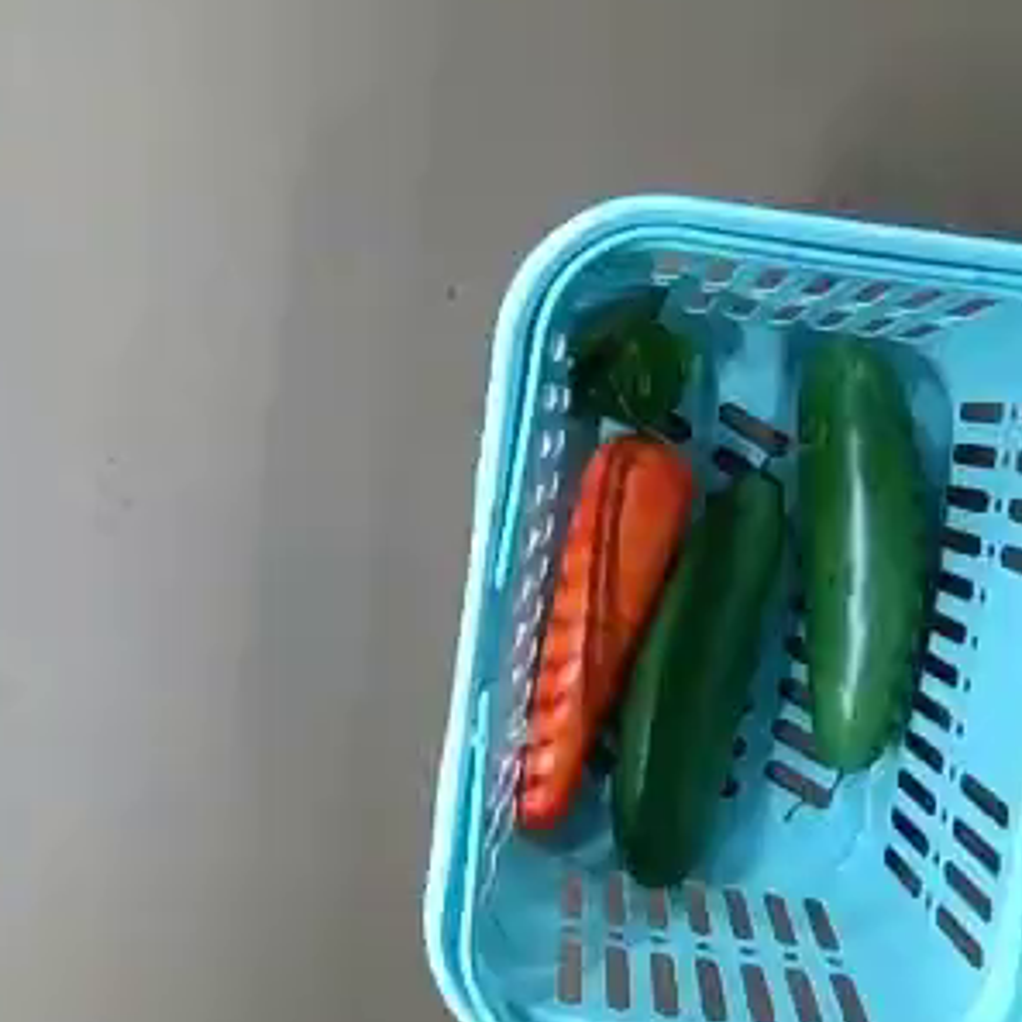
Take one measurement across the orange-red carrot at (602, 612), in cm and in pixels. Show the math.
Actual size ~ 16.4 cm
Edge pixels: (544, 826), (649, 441)
Apparent size = sqrt((649 - 544)**2 + (826 - 441)**2) = 399 px
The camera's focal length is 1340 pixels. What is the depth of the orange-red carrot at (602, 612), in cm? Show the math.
Depth = focal length * actual size / apparent size = 1340 * 16.4 / 399 = 55.1 cm
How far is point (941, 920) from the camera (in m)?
0.484
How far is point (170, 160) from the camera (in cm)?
53.0
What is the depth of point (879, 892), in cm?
53.9
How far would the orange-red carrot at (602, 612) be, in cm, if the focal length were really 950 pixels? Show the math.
Depth = focal length * actual size / apparent size = 950 * 16.4 / 399 = 39.0 cm
